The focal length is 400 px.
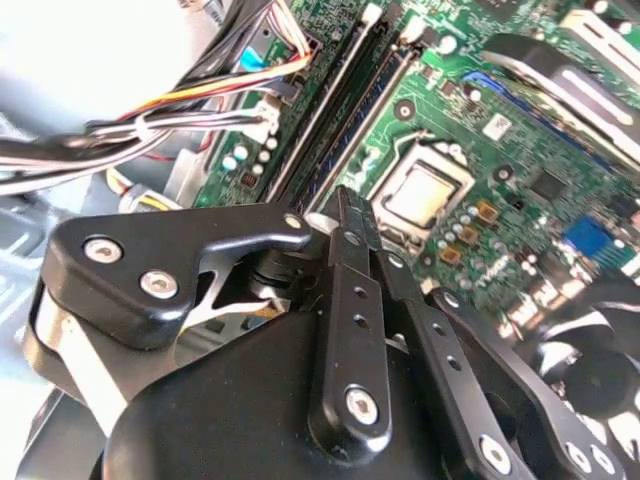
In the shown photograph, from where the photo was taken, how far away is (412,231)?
0.258m

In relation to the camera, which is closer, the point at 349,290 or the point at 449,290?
the point at 349,290

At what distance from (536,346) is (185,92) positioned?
24.0 cm

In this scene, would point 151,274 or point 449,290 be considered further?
point 449,290

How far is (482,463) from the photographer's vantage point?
0.062 metres

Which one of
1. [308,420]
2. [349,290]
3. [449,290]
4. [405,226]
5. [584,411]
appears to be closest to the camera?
[308,420]

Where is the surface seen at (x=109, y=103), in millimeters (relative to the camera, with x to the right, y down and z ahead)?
(-124, -79, 233)

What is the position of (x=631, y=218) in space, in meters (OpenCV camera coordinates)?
(0.189, -0.011, 0.237)

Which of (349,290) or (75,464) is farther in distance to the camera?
(75,464)

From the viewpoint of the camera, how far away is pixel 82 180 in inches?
7.63

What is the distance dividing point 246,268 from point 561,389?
7.79 inches

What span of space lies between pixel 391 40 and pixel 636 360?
0.650 feet

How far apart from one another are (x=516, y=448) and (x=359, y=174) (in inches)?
6.80

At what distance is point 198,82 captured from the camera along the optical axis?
0.540ft

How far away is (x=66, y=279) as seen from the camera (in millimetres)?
68

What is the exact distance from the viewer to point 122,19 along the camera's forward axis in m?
0.213

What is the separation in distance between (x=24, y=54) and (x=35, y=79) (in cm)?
1.3

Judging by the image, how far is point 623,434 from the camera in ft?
0.595

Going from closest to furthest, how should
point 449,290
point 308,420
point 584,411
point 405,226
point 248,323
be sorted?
point 308,420, point 449,290, point 584,411, point 405,226, point 248,323

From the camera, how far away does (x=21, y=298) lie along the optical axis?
157mm

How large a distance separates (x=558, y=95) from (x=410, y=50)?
72 mm

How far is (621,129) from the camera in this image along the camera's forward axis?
156 mm

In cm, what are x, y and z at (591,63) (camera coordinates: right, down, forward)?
(14.5, -9.2, 20.8)
